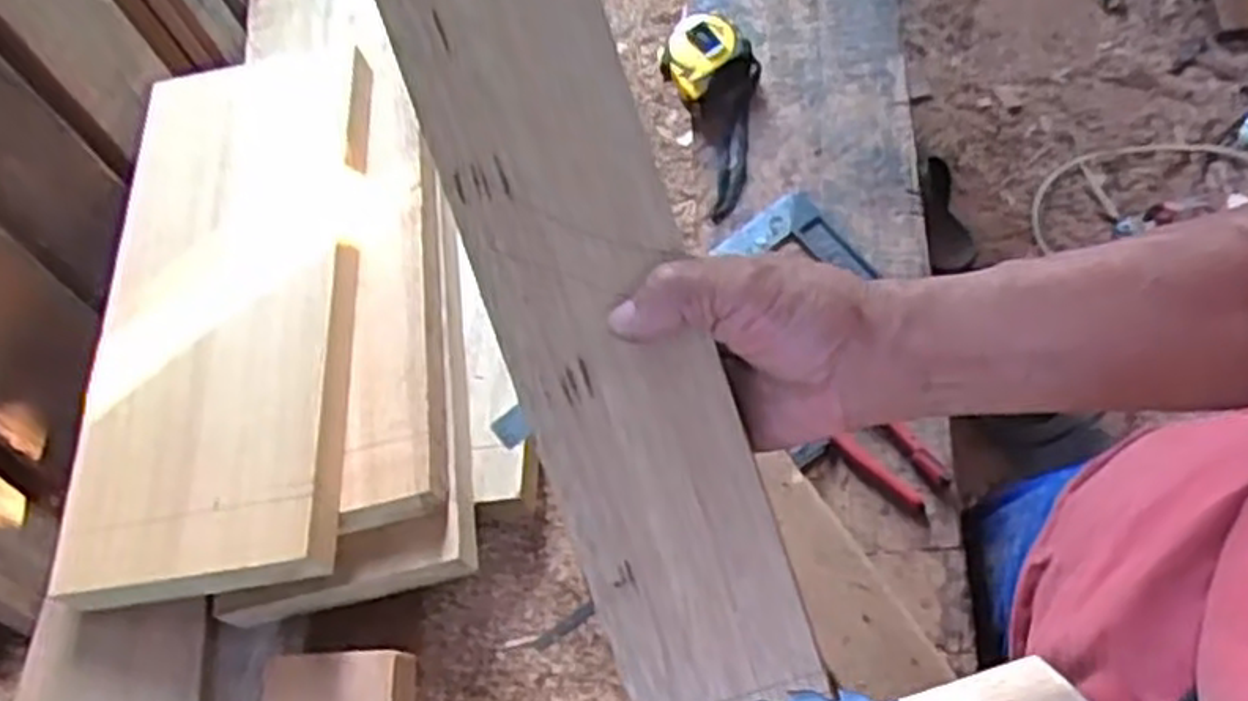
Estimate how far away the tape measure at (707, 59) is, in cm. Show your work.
Edge pixels: (663, 77), (739, 30)
Actual size ≈ 7.5 cm
Apparent size = sqrt((739 - 663)^2 + (77 - 30)^2) = 89 px
Focal length ≈ 1020 px
Depth = focal length * actual size / apparent size = 1020 * 7.5 / 89 = 86.0 cm
